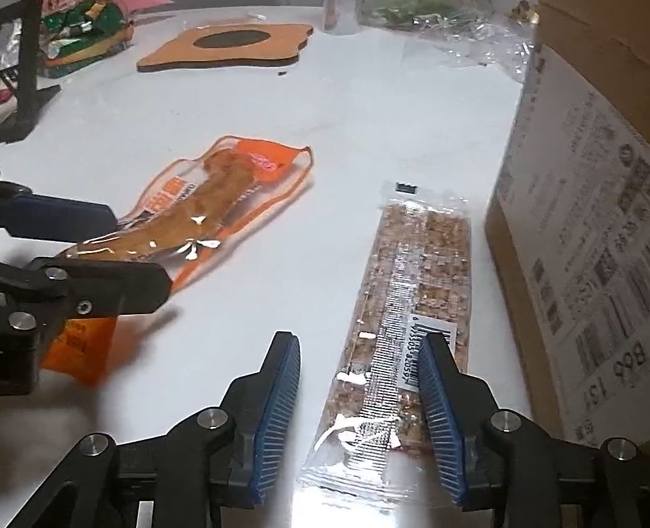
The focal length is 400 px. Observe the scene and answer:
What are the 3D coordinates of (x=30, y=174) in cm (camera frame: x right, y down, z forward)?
(-24.2, -6.8, 25.7)

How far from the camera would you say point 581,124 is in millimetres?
93

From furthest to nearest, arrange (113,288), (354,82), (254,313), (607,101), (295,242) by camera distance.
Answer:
(354,82) → (295,242) → (254,313) → (113,288) → (607,101)

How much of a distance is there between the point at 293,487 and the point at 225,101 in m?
0.306

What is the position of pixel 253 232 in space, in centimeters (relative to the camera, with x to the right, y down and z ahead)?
(-3.8, -1.7, 21.3)

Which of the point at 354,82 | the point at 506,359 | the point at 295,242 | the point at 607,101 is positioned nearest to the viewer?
the point at 607,101

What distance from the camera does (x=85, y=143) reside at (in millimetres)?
283

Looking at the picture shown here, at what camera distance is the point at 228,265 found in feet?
0.645

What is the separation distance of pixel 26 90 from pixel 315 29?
1.255ft

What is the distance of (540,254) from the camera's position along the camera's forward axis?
12.5 cm

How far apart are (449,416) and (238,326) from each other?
0.363 ft

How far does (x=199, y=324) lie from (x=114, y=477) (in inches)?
4.27

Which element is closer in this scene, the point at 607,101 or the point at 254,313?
the point at 607,101

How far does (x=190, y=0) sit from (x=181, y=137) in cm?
80.1

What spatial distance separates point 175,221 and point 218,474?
0.452 ft

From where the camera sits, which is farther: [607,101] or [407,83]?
[407,83]

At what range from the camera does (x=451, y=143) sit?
0.281 m

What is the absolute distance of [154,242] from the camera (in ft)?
0.577

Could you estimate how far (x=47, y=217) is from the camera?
159 mm

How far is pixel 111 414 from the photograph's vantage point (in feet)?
0.462

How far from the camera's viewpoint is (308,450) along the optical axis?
0.443ft

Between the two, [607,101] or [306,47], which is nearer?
[607,101]

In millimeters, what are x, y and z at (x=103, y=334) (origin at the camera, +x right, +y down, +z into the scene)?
(-88, 29, 142)
